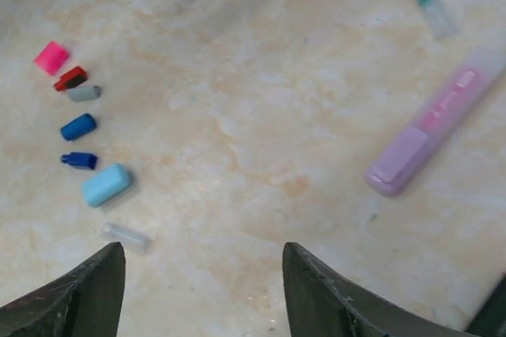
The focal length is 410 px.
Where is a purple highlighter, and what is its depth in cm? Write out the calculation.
Position in the image: (444, 111)
Endpoints: (376, 189), (495, 52)
Apparent span = √((495 − 376)² + (189 − 52)²) = 181 px
Real span ≈ 12.5 cm
Depth = focal length × real span / apparent span = 410 × 12.5 / 181 = 28.3 cm
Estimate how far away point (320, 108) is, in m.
0.311
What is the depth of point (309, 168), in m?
0.299
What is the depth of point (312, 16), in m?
0.338
